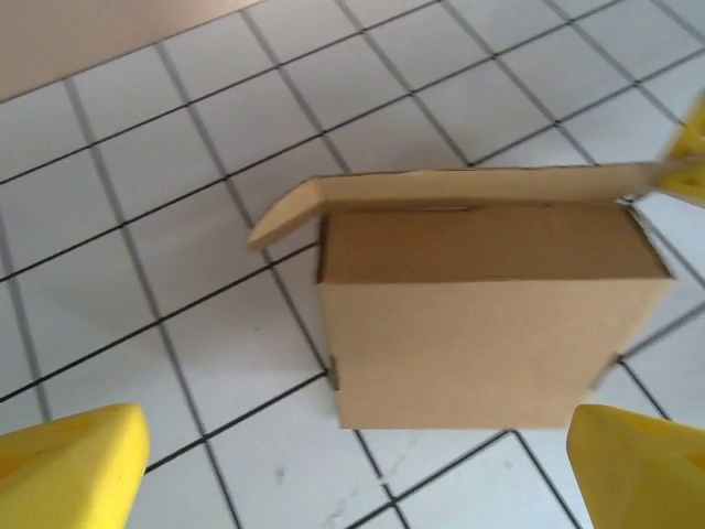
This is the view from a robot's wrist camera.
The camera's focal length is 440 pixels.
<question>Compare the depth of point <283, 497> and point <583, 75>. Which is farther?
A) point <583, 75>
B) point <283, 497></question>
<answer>A</answer>
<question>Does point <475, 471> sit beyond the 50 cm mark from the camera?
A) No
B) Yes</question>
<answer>A</answer>
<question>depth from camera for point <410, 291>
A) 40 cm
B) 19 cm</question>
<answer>B</answer>
